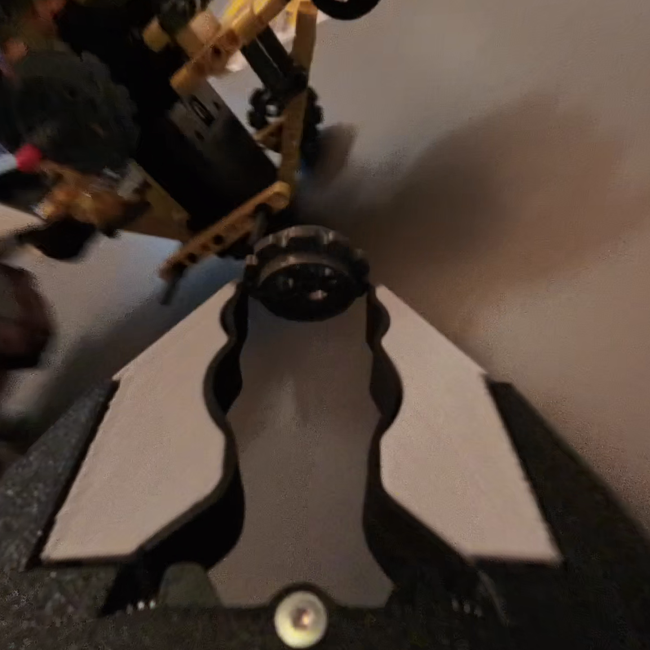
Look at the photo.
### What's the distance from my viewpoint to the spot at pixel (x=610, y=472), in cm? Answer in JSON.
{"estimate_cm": 12.5}

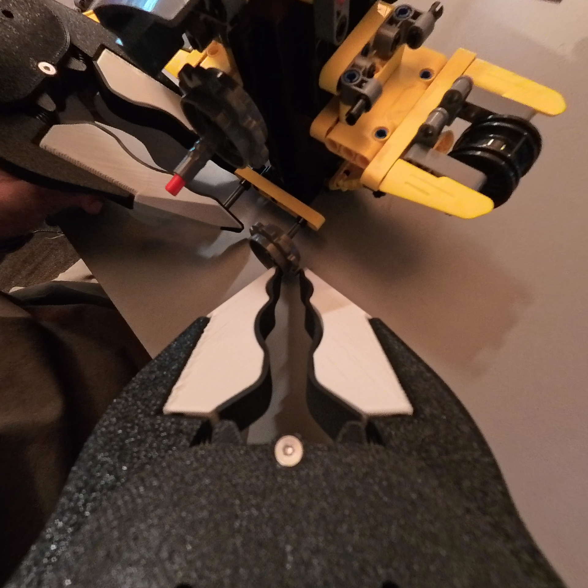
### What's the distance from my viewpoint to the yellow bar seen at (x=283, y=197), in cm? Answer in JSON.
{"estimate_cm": 15.7}

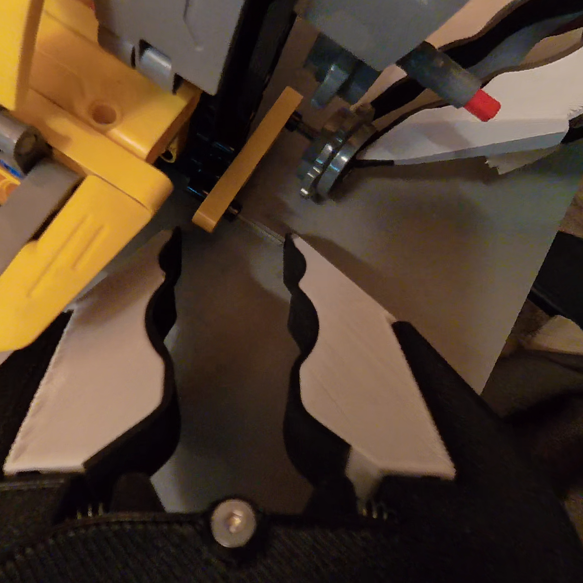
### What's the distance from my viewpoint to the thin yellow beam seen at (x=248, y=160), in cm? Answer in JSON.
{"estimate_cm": 13.7}

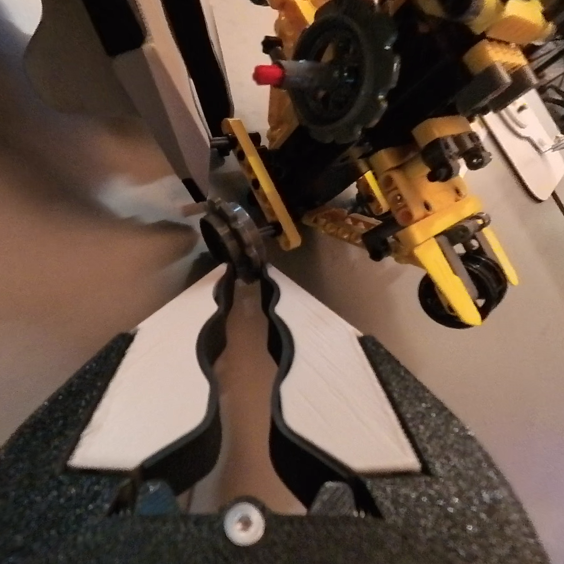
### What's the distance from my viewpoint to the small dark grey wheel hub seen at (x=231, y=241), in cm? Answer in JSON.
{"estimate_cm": 13.7}

